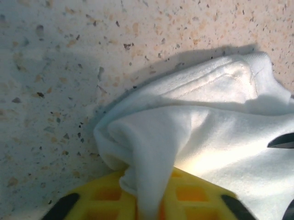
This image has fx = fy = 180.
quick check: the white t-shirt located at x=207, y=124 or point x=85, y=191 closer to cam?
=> Point x=85, y=191.
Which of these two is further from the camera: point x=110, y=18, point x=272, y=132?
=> Point x=272, y=132.
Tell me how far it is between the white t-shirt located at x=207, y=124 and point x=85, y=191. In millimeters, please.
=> 68 millimeters.
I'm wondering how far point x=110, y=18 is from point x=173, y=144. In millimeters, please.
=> 62 millimeters.
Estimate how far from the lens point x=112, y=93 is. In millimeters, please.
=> 84 millimeters.
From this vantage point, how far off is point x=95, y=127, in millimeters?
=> 81 millimeters.
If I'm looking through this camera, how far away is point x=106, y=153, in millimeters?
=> 80 millimeters.
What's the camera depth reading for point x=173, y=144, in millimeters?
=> 80 millimeters.
